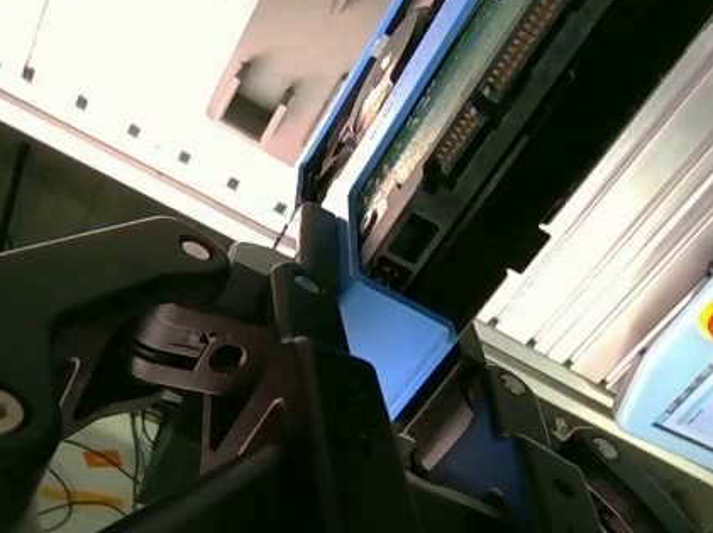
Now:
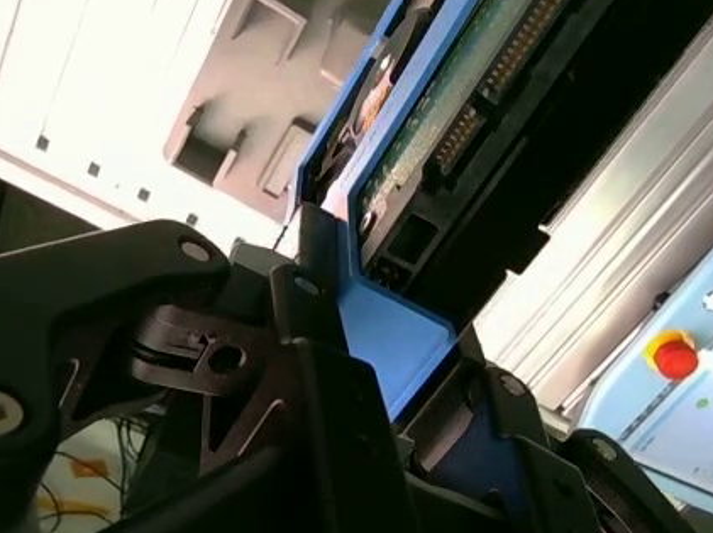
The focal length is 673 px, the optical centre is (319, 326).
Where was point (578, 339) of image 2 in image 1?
[625, 308]
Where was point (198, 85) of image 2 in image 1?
[246, 39]
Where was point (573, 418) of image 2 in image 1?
[617, 391]
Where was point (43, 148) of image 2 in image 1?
[82, 107]
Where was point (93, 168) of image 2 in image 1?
[133, 129]
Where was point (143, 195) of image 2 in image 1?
[183, 157]
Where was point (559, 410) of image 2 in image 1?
[603, 383]
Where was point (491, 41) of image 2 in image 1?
moved
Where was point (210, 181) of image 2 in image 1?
[257, 141]
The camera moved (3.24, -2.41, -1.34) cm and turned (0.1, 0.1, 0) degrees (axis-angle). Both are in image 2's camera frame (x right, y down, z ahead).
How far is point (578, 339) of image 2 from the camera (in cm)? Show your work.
Match in image 1: (625, 308)
Lens distortion: small
Corrected for the turn = (625, 308) rotated by (-0.1, -0.1, 0) degrees = (624, 309)
Parallax in x = 624 - 578 = 46 px
Pixels from centre = 624 - 319 = 305 px
Depth = (focal length * move right - pixels from centre * move ahead) / parallax = (673 * 3.24 - 305 * (-1.34)) / 46 = (2180.52 - (-408.7)) / 46 = 2589.22 / 46 = 56.3 cm
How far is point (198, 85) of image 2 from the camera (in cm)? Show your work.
Match in image 1: (246, 39)
Lens distortion: small
Corrected for the turn = (246, 39) rotated by (-0.1, -0.1, 0) degrees = (245, 40)
Parallax in x = 245 - 198 = 47 px
Pixels from centre = 245 - 319 = -74 px
Depth = (focal length * move right - pixels from centre * move ahead) / parallax = (673 * 3.24 - (-74) * (-1.34)) / 47 = (2180.52 - 99.16) / 47 = 2081.36 / 47 = 44.3 cm
